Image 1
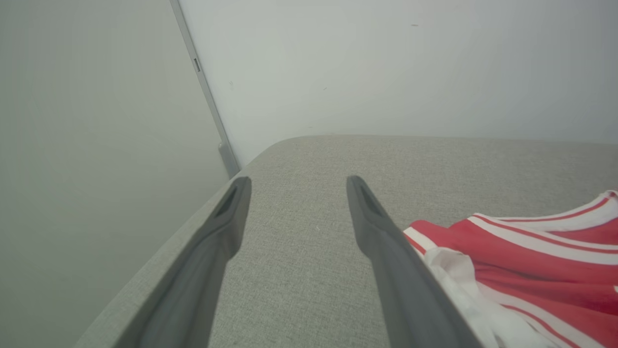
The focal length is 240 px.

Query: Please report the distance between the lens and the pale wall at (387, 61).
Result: 54.0 cm
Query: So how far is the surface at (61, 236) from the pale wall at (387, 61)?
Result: 78.0 cm
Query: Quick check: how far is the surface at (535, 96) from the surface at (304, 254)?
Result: 56.1 cm
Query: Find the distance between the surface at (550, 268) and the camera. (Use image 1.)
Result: 16.3 cm
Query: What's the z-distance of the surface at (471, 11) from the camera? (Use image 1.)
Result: 43.1 cm
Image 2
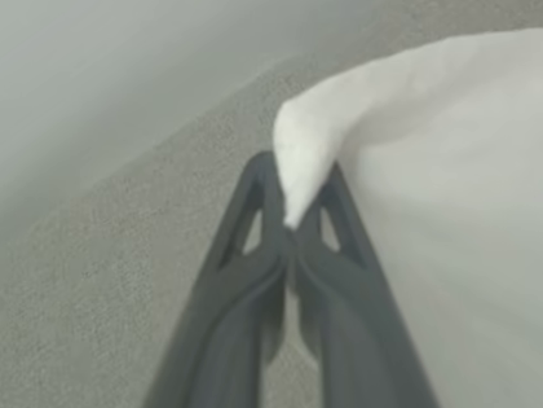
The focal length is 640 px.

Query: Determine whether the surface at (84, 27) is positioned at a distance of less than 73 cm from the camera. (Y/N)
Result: Y
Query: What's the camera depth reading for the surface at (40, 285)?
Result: 40.5 cm
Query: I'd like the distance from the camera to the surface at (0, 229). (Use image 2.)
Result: 63.7 cm
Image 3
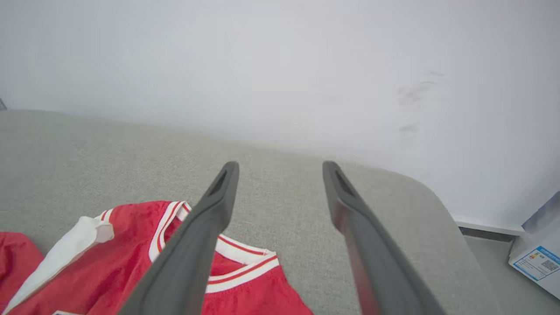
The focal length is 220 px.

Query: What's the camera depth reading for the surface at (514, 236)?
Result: 70.8 cm
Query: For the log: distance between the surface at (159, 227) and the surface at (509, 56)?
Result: 72.2 cm
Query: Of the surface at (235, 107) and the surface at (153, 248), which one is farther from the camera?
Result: The surface at (235, 107)
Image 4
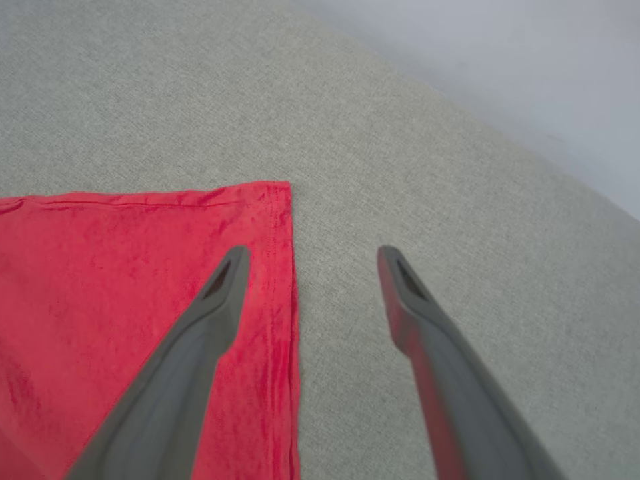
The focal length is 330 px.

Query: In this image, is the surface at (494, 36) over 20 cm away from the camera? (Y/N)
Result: Y
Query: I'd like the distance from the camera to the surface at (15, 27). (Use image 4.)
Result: 28.2 cm
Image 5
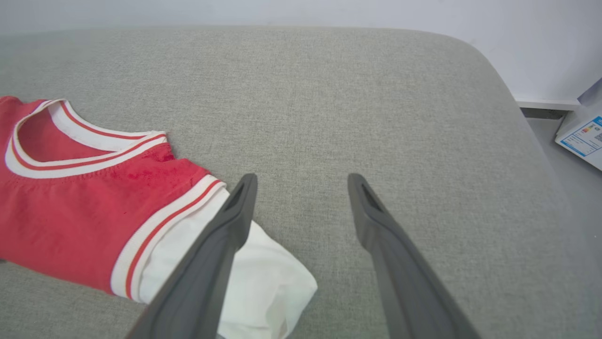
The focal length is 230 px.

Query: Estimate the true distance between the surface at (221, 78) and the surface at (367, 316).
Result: 26.0 cm
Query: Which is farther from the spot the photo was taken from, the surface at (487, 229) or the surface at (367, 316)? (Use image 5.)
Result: The surface at (487, 229)
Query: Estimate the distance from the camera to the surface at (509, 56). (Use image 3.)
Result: 42.8 cm
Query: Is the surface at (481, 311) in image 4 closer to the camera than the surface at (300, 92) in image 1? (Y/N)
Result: Y
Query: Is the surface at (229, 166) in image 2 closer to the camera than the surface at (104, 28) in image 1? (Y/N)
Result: Y
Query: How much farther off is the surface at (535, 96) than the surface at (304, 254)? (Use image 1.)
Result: 21.7 cm
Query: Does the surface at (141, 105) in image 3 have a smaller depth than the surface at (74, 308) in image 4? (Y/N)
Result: N
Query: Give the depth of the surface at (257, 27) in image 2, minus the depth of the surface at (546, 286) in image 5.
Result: 39.6 cm
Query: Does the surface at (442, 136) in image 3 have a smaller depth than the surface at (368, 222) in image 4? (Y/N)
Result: N
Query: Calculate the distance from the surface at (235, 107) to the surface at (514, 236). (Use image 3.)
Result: 104.4 cm
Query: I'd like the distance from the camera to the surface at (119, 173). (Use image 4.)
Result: 25.6 cm
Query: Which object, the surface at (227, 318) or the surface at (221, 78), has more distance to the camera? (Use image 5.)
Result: The surface at (221, 78)
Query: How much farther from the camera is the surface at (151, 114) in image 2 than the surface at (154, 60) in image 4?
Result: 29.7 cm
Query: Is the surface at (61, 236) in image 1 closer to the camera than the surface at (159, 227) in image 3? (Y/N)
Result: N
